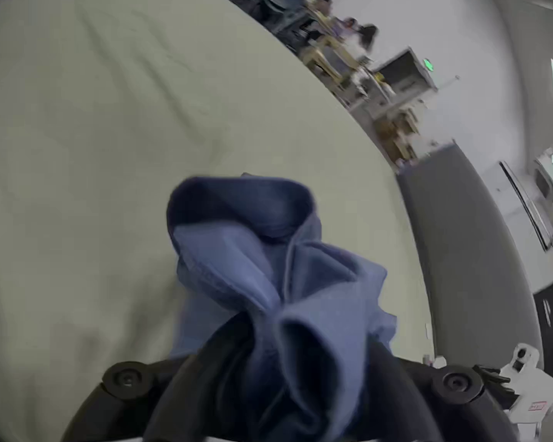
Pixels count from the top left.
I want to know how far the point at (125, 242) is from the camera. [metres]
0.198

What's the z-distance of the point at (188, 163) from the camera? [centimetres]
28.7

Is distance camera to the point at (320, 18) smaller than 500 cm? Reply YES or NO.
YES

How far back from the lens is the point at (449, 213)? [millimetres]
932

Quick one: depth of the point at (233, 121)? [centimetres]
38.8

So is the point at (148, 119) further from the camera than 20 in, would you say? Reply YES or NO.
NO

